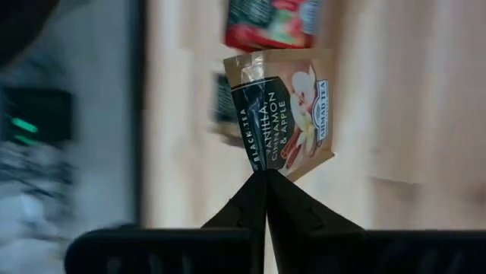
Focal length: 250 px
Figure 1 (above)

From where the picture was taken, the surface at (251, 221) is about 0.06 meters away.
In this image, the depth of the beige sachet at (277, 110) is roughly 0.11 meters.
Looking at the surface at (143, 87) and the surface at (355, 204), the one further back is the surface at (143, 87).
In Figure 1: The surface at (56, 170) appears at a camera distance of 1.83 meters.
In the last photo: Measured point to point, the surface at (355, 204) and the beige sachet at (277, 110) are 0.16 meters apart.
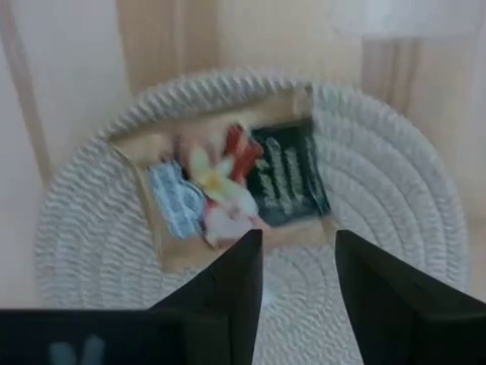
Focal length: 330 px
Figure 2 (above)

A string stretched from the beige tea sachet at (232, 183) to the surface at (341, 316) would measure 0.09 meters.
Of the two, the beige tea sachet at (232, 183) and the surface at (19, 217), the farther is the surface at (19, 217).
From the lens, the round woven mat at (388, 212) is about 0.14 meters away.
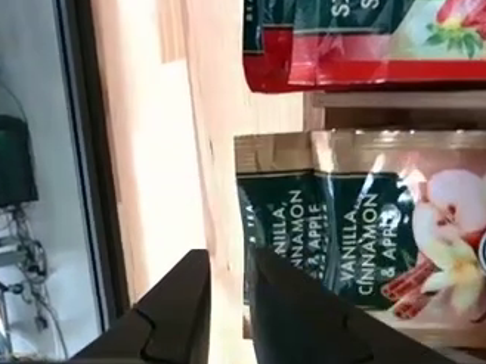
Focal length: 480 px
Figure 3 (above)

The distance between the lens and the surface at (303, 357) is 0.07 meters.
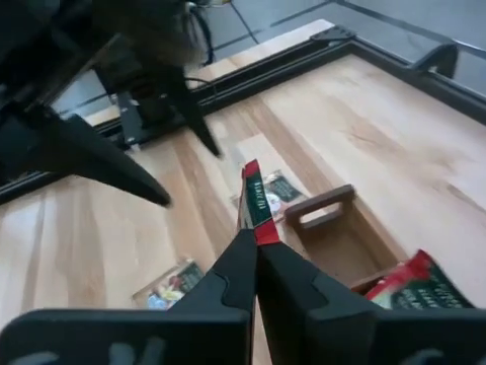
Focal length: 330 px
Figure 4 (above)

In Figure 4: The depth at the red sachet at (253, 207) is 0.12 meters.
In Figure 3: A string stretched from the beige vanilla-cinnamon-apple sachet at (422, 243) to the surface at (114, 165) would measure 0.25 meters.
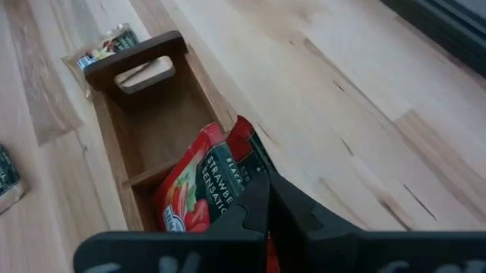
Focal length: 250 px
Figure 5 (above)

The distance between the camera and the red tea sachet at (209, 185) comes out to 0.12 meters.
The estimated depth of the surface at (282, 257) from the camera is 0.08 meters.
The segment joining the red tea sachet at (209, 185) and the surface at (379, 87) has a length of 0.18 meters.
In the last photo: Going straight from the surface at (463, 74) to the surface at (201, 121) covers 0.23 meters.
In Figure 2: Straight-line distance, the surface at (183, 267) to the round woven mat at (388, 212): 0.09 meters.
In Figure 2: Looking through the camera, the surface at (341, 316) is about 0.16 meters away.
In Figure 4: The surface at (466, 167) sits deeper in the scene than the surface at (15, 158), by 0.23 meters.
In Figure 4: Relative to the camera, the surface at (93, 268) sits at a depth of 0.39 meters.
